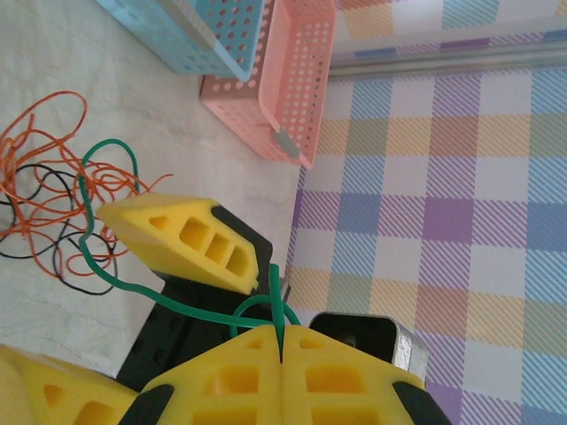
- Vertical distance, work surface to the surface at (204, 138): 0 centimeters
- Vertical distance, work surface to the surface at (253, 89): 8 centimeters
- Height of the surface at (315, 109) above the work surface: 7 centimeters
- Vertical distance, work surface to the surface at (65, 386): 16 centimeters
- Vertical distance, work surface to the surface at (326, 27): 7 centimeters
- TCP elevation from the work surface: 22 centimeters
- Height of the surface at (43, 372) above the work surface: 16 centimeters
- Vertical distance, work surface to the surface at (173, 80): 0 centimeters
